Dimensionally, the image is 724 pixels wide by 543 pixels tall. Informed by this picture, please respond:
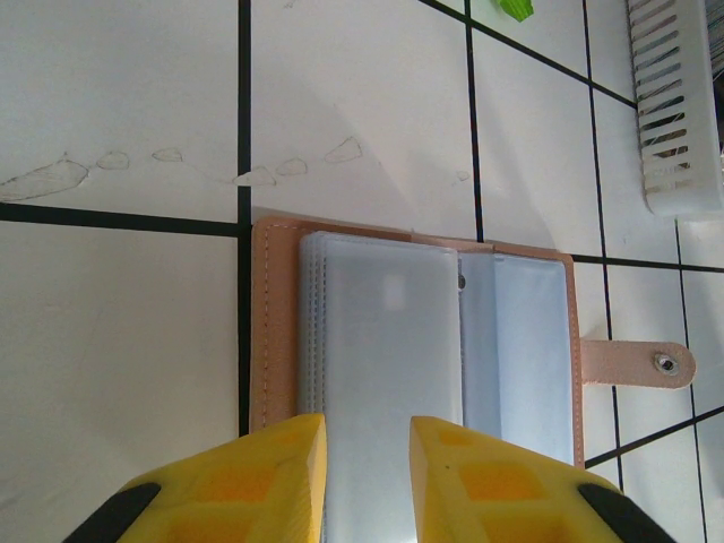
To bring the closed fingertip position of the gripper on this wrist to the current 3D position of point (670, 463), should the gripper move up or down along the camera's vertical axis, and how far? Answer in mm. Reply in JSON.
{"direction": "down", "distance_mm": 78}

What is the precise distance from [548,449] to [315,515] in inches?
5.59

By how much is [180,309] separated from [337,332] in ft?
0.139

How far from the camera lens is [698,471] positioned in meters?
0.283

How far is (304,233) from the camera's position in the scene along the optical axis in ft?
0.430

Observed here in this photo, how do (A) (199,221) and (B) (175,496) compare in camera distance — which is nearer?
(B) (175,496)

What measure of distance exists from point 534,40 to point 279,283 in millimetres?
186

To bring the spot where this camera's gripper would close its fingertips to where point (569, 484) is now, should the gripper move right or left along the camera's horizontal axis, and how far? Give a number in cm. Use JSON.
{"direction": "right", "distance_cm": 2.9}

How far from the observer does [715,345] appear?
317 millimetres

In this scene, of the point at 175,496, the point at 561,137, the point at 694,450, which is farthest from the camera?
the point at 694,450

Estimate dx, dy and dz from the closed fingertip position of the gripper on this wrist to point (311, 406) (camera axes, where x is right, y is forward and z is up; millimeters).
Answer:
(-15, 28, -2)

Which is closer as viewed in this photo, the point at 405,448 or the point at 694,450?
the point at 405,448

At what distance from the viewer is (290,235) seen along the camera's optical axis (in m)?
0.128

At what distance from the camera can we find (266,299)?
0.407 ft

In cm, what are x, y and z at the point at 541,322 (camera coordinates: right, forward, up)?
(7.7, 18.9, -2.1)

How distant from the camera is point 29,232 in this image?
98mm

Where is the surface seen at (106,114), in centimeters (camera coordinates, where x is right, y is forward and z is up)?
(-6.2, 10.9, 3.9)

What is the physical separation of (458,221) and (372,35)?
75 mm

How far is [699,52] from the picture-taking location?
24.4cm

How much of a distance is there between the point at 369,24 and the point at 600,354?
7.07 inches

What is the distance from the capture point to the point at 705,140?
240 mm

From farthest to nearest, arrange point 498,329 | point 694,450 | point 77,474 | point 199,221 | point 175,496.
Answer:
point 694,450, point 498,329, point 199,221, point 77,474, point 175,496

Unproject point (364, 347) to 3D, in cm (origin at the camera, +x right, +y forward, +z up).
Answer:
(0.1, 13.2, -2.2)

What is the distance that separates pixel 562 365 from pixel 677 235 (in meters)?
0.172

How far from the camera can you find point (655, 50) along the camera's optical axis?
26.5cm

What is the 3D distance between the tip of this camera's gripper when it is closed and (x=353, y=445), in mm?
37
